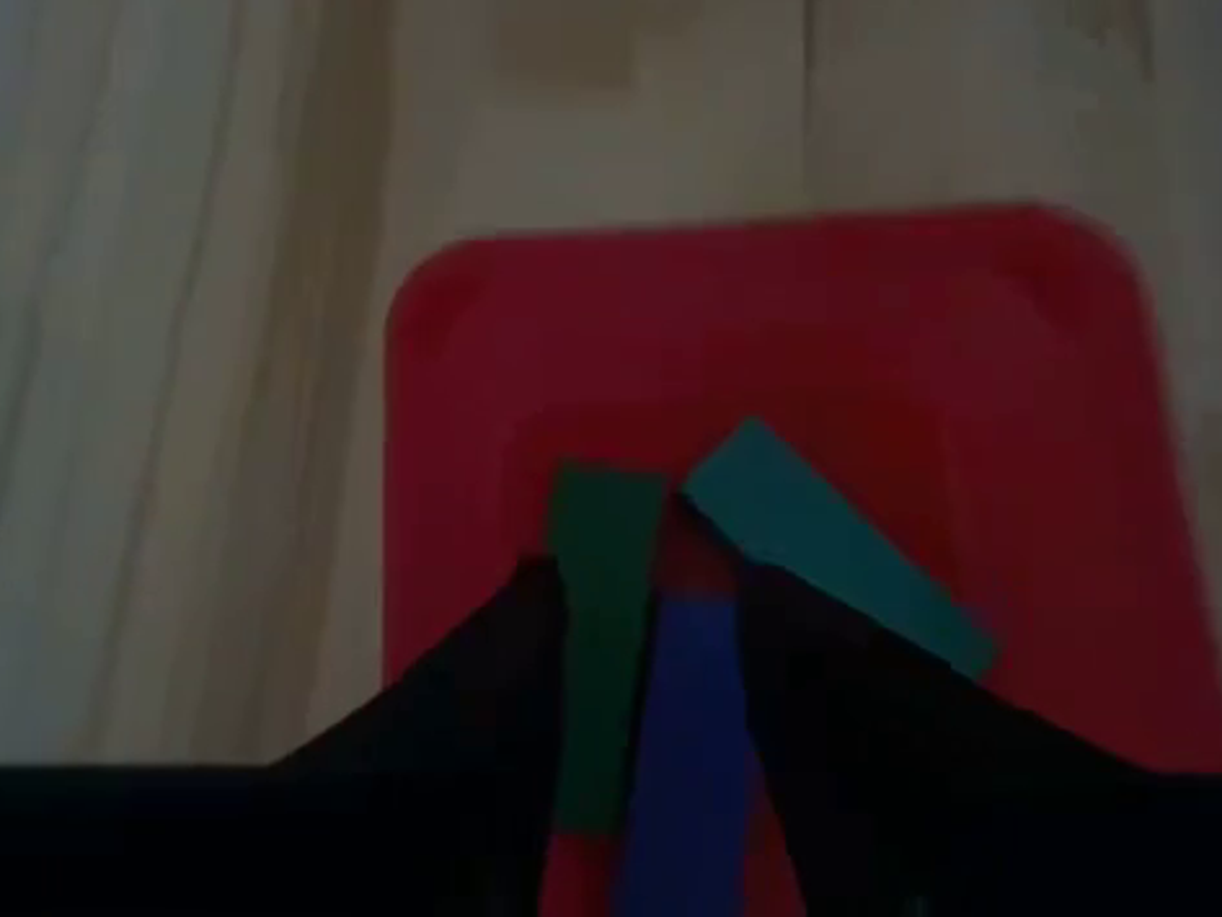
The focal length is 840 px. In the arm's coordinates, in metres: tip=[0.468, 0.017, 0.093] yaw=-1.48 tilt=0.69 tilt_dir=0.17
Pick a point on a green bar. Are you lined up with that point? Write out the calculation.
Green bar: at (605, 572)
Going straight down, the gripper lands at: (657, 659)
Gap right in the image ≈ -0.010 m
Gap up in the image ≈ 0.019 m
Image right, in the arm's axes = (cos(yaw), sin(yaw)) = (cos(-1.48), sin(-1.48)) = (0.091, -0.996)
Image up, in the arm's axes = (-sin(yaw), cos(yaw)) = (0.996, 0.091)
Move = gap right × image right + gap up × image up = -0.010 × (0.091, -0.996) + 0.019 × (0.996, 0.091) = (0.018, 0.012) m
New position = tip + move = (0.468, 0.017) + (0.018, 0.012) = (0.486, 0.029) m
Distance to move = √(0.018² + 0.012²) = 0.022 m
Lined up (within 0.02 m)? 0.022 ≥ 0.02, so no
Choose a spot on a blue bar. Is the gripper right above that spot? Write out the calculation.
Blue bar: at (688, 734)
Going straight down, the gripper lands at: (657, 659)
Gap right in the image ≈ 0.007 m
Gap up in the image ≈ -0.015 m
Image right, in the arm's axes = (cos(yaw), sin(yaw)) = (cos(-1.48), sin(-1.48)) = (0.091, -0.996)
Image up, in the arm's axes = (-sin(yaw), cos(yaw)) = (0.996, 0.091)
Move = gap right × image right + gap up × image up = 0.007 × (0.091, -0.996) + (-0.015) × (0.996, 0.091) = (-0.014, -0.008) m
New position = tip + move = (0.468, 0.017) + (-0.014, -0.008) = (0.454, 0.009) m
Distance to move = √((-0.014)² + (-0.008)²) = 0.016 m
Lined up (within 0.02 m)? 0.016 < 0.02, so yes
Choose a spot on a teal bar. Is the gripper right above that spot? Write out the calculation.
Teal bar: at (822, 556)
Going straight down, the gripper lands at: (657, 659)
Gap right in the image ≈ 0.036 m
Gap up in the image ≈ 0.022 m
Image right, in the arm's axes = (cos(yaw), sin(yaw)) = (cos(-1.48), sin(-1.48)) = (0.091, -0.996)
Image up, in the arm's axes = (-sin(yaw), cos(yaw)) = (0.996, 0.091)
Move = gap right × image right + gap up × image up = 0.036 × (0.091, -0.996) + 0.022 × (0.996, 0.091) = (0.025, -0.034) m
New position = tip + move = (0.468, 0.017) + (0.025, -0.034) = (0.493, -0.017) m
Distance to move = √(0.025² + (-0.034)²) = 0.042 m
Lined up (within 0.02 m)? 0.042 ≥ 0.02, so no
